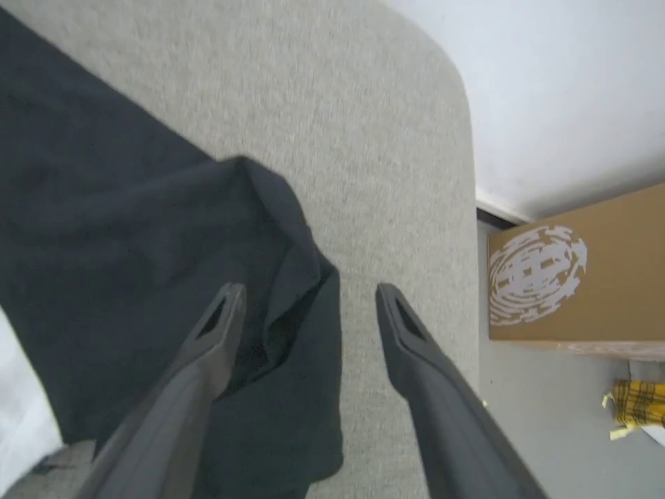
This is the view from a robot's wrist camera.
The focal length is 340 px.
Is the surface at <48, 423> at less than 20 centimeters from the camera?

yes

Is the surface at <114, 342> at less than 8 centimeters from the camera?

no

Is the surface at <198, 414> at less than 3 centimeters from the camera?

no

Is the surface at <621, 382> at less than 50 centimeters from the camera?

no

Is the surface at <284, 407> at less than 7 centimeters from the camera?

no

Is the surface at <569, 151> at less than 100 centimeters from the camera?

yes

